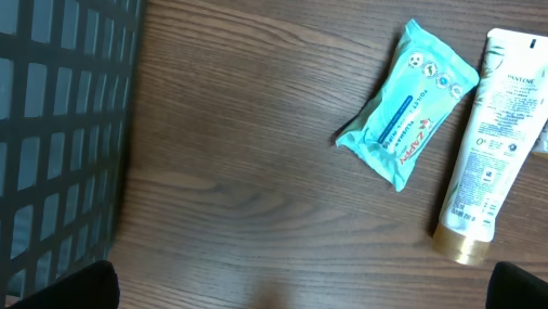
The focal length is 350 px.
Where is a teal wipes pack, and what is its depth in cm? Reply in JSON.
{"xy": [431, 78], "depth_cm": 30.4}
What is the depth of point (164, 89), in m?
0.335
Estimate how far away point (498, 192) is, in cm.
30.4
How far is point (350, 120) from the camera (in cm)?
33.9
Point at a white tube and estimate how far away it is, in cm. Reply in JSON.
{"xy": [530, 62], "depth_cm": 31.6}
